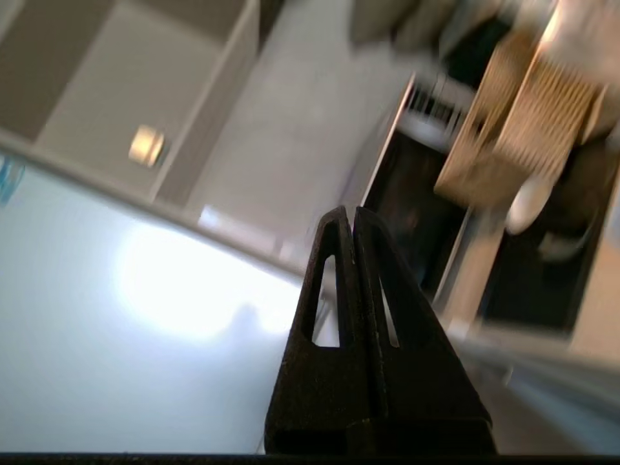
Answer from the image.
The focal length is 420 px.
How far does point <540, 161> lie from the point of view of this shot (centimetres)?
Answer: ~74.6 cm
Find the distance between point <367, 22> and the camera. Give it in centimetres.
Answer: ~142.0 cm
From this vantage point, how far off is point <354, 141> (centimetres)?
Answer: ~143.9 cm
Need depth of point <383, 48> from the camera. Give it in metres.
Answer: ~1.496 m
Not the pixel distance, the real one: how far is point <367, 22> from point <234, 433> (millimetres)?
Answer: ~1314 mm
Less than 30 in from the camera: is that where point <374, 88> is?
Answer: No
